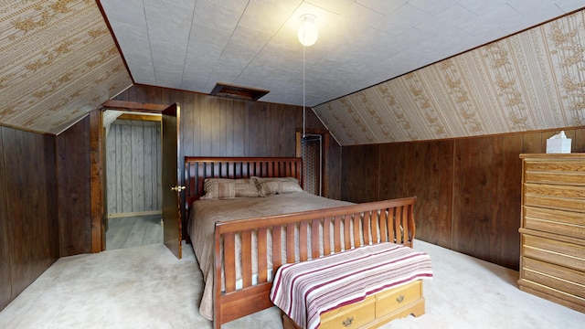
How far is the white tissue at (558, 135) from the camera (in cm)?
226.8
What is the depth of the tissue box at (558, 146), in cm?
226.8
